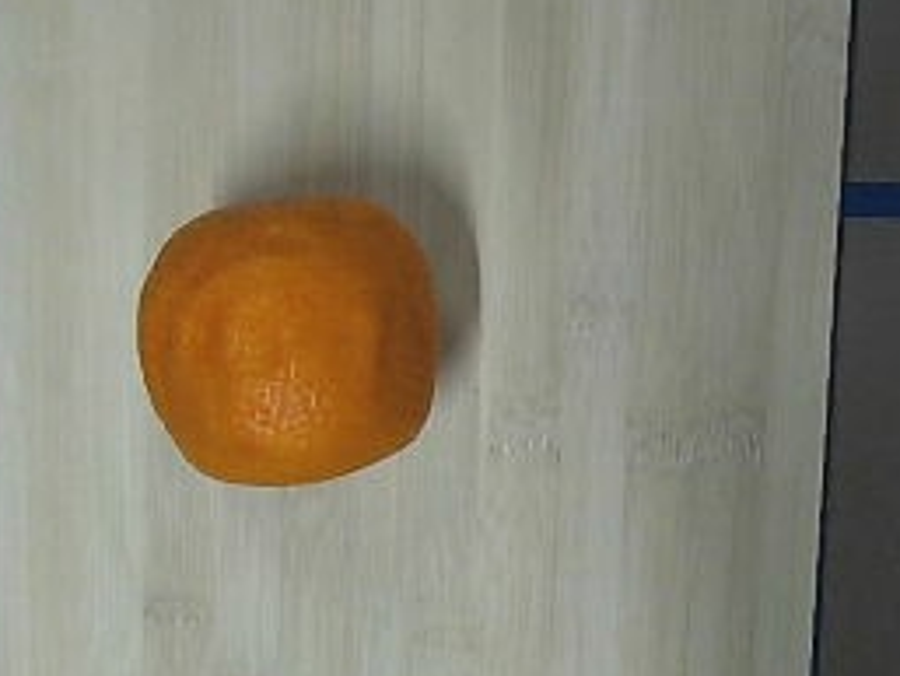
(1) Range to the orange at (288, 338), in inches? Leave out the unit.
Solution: 15.0
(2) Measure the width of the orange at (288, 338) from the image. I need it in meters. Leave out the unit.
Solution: 0.074
